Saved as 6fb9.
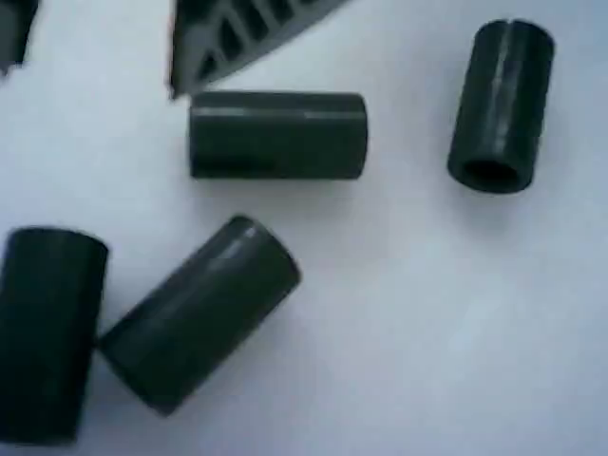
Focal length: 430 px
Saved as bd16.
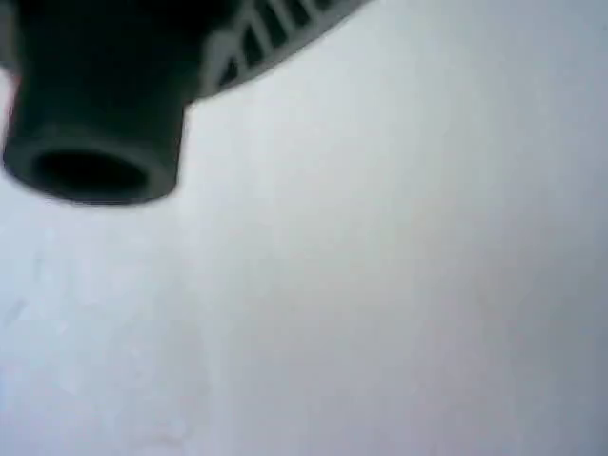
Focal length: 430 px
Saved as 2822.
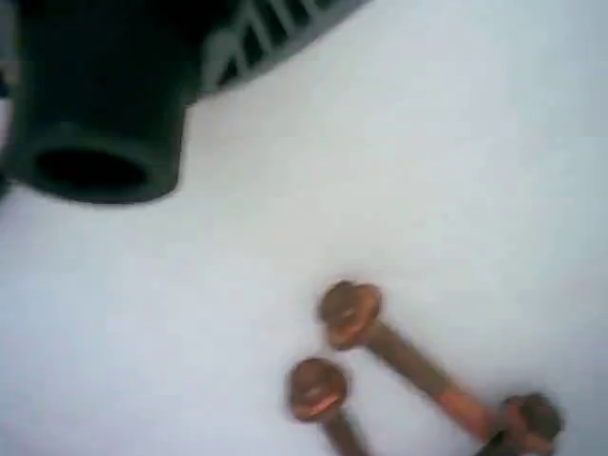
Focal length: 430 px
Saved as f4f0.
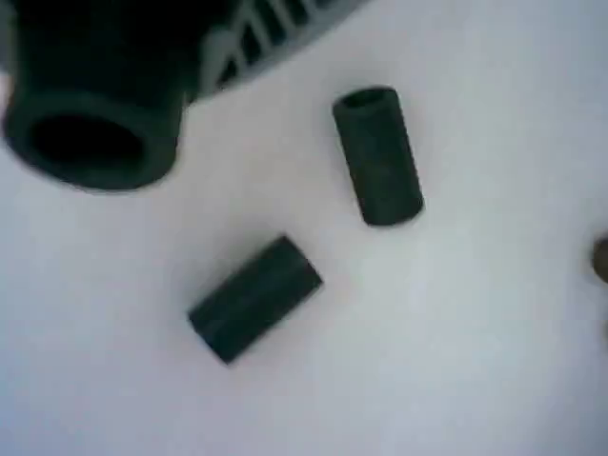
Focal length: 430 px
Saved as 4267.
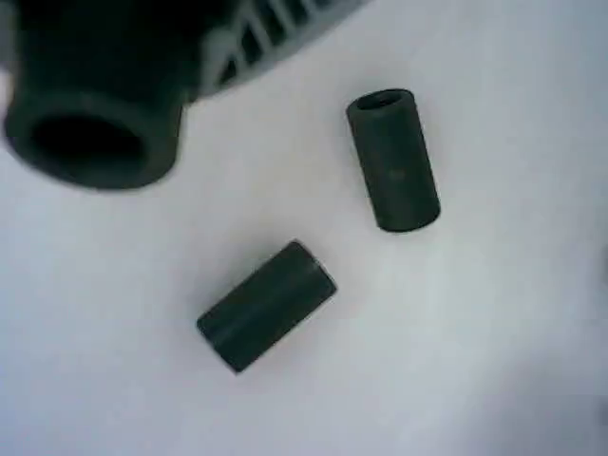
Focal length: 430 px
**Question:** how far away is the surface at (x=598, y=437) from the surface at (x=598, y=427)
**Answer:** 0.4 cm.

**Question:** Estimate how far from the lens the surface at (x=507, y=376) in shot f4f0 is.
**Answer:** 21.1 cm.

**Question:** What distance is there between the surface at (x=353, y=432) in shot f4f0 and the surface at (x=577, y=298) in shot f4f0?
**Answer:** 12.8 cm.

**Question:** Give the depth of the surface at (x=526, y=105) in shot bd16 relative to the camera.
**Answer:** 20.1 cm.

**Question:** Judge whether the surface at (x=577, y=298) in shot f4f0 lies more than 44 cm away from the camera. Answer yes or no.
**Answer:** No.

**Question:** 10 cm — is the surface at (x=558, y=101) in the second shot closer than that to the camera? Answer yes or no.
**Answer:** No.

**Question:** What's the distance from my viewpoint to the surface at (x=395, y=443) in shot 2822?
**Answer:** 20.2 cm.

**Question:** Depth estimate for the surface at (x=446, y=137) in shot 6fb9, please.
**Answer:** 20.6 cm.

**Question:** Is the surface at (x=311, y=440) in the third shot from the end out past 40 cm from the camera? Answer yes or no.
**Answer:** No.

